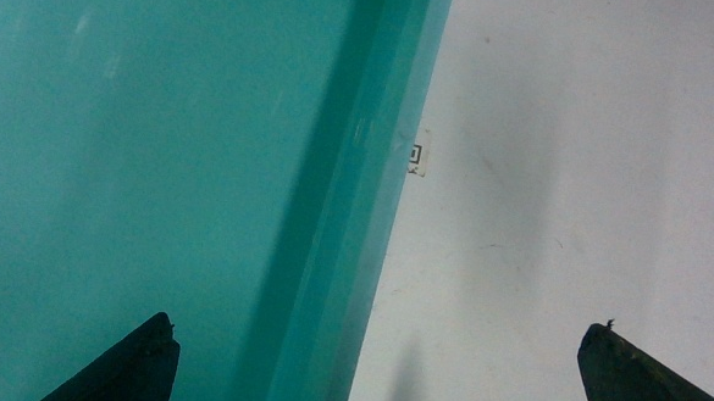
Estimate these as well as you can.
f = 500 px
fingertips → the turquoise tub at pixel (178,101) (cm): 11.6
